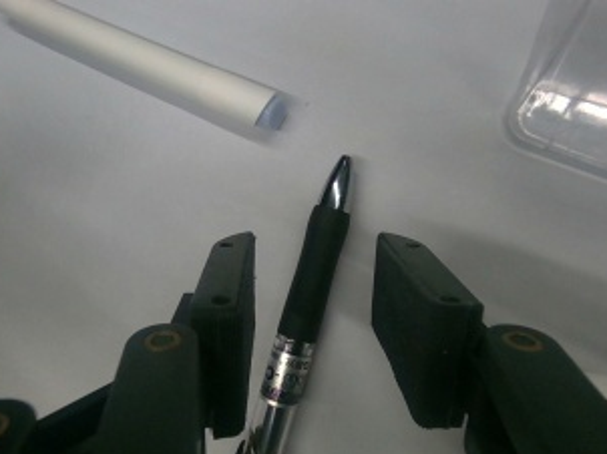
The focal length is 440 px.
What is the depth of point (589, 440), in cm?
4.3
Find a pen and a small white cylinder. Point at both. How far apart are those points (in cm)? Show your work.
Pen: at (290, 362), depth ≈ 12.4 cm
Small white cylinder: at (222, 95), depth ≈ 13.8 cm
Offset in the image plane ≈ 8.3 cm
Depth offset = 13.8 − 12.4 = 1.4 cm
Straight-line distance = √(offset in the image plane² + depth offset²) = √(8.3² + 1.4²) = 8.4 cm
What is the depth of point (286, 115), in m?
0.141
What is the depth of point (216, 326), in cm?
6.8
